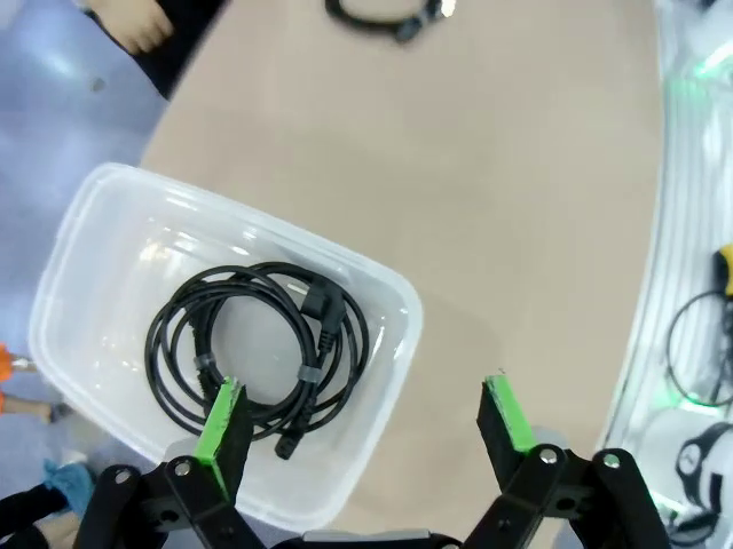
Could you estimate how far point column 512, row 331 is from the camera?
Approximately 39.1 cm
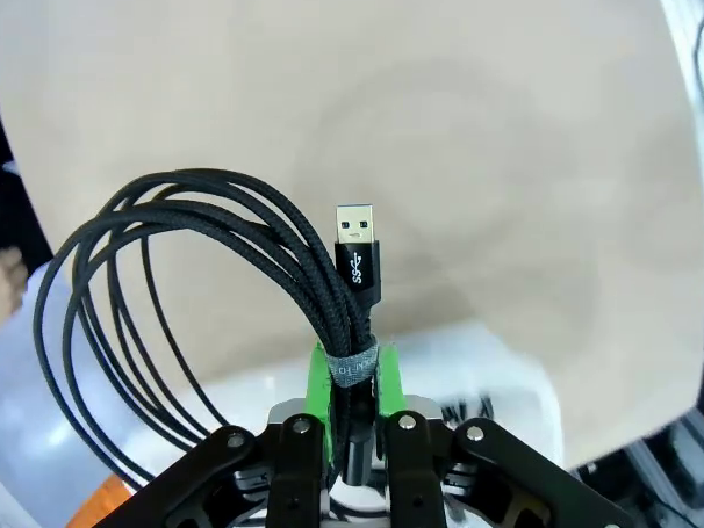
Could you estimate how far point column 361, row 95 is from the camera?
Approximately 28.3 cm
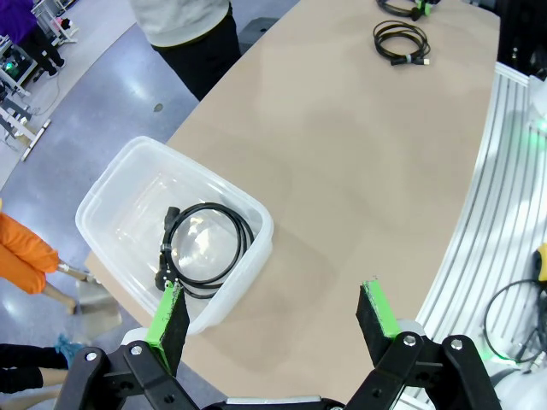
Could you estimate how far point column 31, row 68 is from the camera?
Approximately 282.1 cm
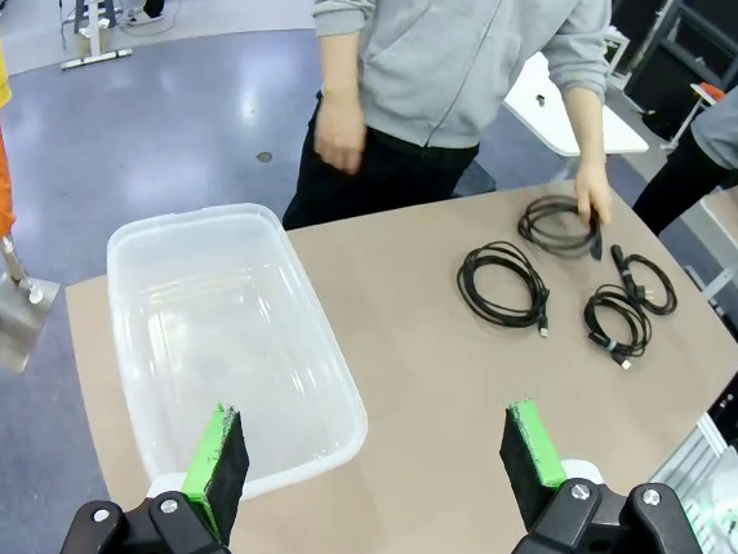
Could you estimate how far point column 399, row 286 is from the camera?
Approximately 69.1 cm
